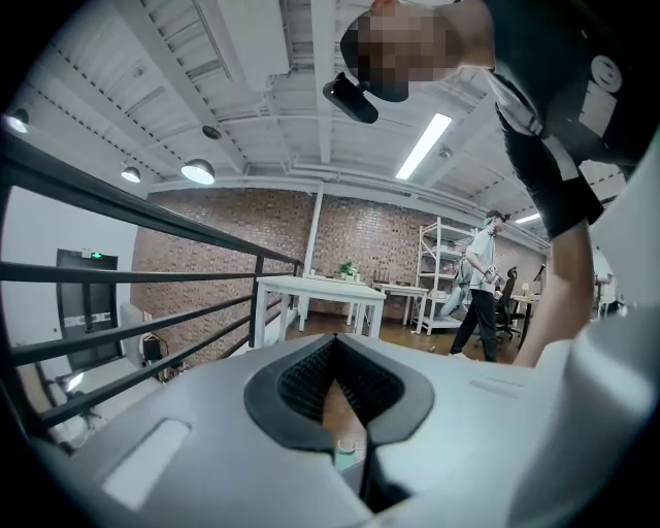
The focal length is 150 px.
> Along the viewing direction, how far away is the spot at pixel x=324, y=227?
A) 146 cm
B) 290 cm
B
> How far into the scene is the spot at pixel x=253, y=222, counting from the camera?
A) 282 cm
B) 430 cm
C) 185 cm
A
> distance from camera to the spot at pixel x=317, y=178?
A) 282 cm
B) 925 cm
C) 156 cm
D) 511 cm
A
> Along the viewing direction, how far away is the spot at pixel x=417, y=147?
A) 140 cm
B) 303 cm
A
